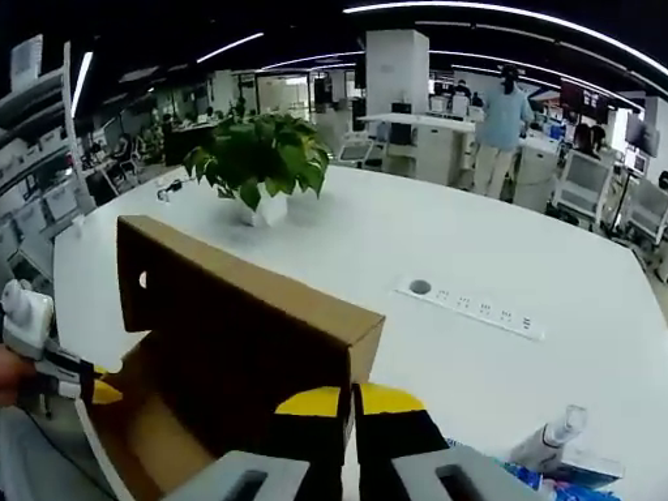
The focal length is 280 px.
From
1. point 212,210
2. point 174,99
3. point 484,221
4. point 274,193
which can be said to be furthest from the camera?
point 174,99

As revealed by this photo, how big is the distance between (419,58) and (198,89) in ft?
15.509

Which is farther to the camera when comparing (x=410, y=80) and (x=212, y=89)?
(x=212, y=89)

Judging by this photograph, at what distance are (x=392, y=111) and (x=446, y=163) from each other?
100.46 inches

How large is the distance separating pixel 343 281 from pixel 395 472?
0.462m

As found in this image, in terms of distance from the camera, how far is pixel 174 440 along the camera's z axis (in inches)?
9.68

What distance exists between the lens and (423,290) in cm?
47.7

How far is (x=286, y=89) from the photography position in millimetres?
5536

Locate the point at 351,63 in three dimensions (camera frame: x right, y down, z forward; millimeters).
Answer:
(318, -4065, 4956)

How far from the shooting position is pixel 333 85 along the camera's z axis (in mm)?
5335

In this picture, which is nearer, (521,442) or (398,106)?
(521,442)

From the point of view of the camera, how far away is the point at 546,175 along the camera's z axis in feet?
6.558

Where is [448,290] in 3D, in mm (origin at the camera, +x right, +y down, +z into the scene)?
(209, 72, 470)

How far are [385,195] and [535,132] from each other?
473.1cm

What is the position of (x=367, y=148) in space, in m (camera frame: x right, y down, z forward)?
(0.356, -1.138, 2.887)

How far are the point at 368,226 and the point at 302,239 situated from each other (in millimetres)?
169

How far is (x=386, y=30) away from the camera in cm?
391.2

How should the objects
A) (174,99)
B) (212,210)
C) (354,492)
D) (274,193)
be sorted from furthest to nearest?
(174,99), (212,210), (274,193), (354,492)

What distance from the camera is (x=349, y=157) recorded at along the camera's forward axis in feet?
9.069

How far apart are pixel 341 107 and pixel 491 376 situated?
5.880 m

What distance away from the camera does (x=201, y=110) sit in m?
5.228

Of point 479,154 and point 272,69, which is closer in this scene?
point 479,154

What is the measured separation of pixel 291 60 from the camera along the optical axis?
5322mm
